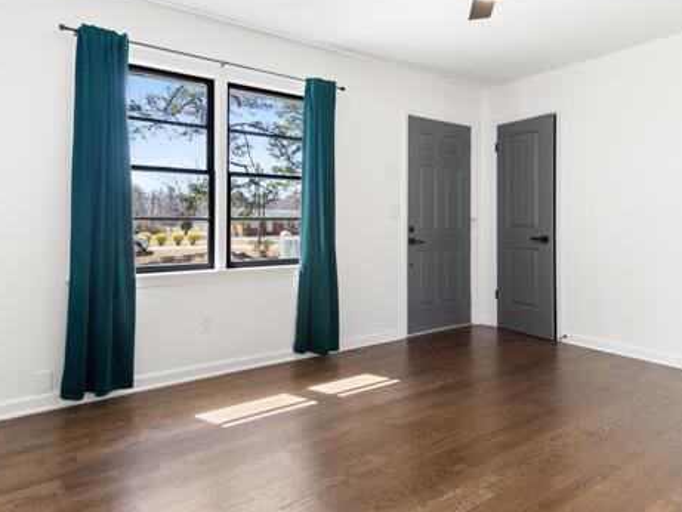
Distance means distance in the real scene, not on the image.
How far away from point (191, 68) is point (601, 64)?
11.8ft

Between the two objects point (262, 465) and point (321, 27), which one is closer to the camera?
point (262, 465)

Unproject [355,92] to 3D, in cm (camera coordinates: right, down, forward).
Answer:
(14, -150, 457)

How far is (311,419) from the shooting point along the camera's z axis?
300 cm

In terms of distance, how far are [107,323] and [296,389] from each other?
4.34 ft

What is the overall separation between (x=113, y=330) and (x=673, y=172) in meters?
4.45

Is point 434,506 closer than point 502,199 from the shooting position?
Yes

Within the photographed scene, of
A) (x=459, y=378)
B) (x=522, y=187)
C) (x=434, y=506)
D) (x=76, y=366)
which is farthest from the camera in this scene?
(x=522, y=187)

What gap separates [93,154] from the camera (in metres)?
3.13

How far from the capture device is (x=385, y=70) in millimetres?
4779

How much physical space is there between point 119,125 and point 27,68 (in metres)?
0.58

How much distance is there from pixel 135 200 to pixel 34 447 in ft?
5.46

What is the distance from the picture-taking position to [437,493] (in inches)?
86.1

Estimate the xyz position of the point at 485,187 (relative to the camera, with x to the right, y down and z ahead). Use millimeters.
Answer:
(1639, -780, 5668)

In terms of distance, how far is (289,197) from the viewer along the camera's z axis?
432 centimetres

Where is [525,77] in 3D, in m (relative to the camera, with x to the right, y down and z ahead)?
(1.93, -1.86, 5.22)

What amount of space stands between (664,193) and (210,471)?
160 inches

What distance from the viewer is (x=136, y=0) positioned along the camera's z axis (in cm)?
338

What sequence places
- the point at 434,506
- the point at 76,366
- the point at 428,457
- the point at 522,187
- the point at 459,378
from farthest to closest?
the point at 522,187, the point at 459,378, the point at 76,366, the point at 428,457, the point at 434,506

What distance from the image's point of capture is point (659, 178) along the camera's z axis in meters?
4.20

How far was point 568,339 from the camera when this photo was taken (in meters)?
4.90

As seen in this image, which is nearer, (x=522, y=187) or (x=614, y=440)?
(x=614, y=440)

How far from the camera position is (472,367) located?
4.07 metres
